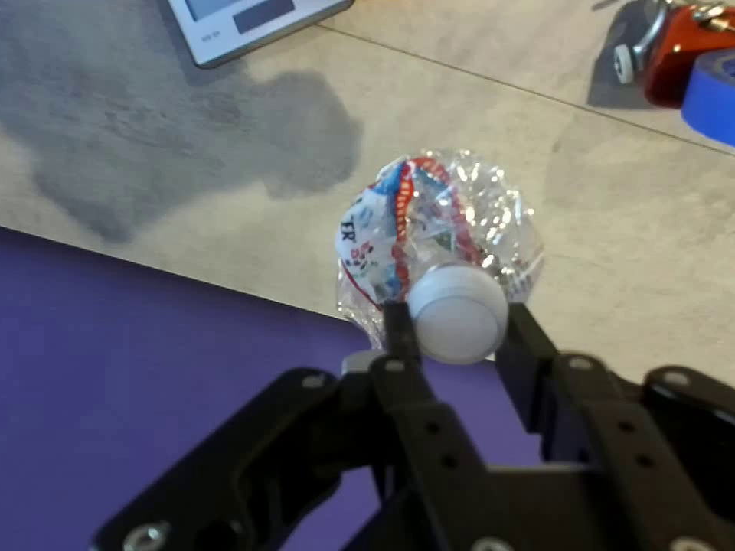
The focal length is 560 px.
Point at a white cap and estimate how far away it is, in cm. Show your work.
Position in the image: (457, 299)
Edges: (447, 266), (474, 362)
Size in pixels = sqrt((474 - 447)**2 + (362 - 266)**2) = 100 px
Physical size ~ 2.9 cm
Distance = focal length * physical size / size in pixels = 560 * 2.9 / 100 = 16.2 cm
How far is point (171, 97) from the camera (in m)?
0.379
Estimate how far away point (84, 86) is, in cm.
38.2
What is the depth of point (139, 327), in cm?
45.6
